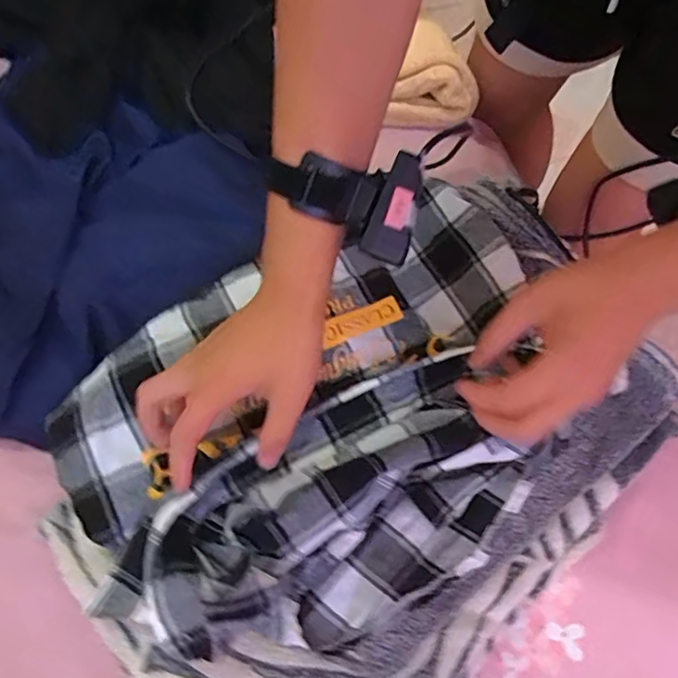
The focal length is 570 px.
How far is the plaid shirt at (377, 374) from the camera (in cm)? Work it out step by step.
Endpoints: (51, 451), (521, 451)
Actual size ≈ 37.7 cm
Size in pixels = 521 − 51 = 470 px
Depth = focal length × actual size / size in pixels = 570 × 37.7 / 470 = 45.7 cm
